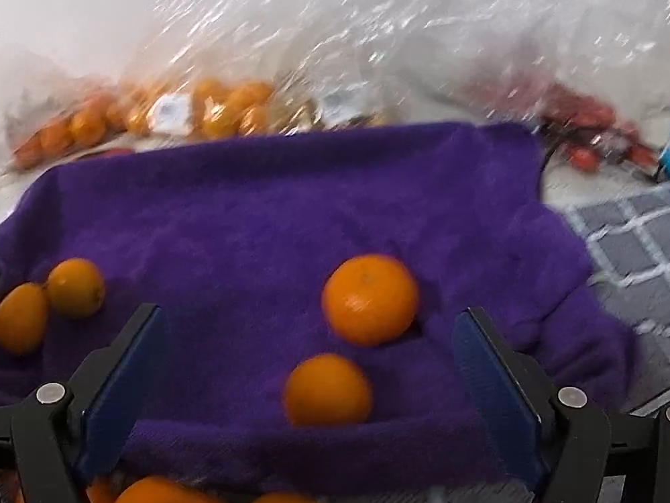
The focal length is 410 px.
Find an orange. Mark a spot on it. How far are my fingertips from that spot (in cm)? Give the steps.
Where the fingertips would meet: at (315, 313), depth ≈ 12.9 cm
Orange: at (372, 295), depth ≈ 16.6 cm
Ahead = object depth − fingertip depth = 16.6 − 12.9 = 3.7 cm
Right of the fingertips ≈ 2.4 cm
Down from the fingertips ≈ 0.3 cm
Distance = √(ahead² + right² + down²) = √(3.7² + 2.4² + 0.3²) = 4.4 cm
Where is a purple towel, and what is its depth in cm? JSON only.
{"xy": [231, 234], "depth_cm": 24.9}
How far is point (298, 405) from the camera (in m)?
0.133
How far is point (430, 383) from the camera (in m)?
0.156
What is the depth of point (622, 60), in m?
0.292
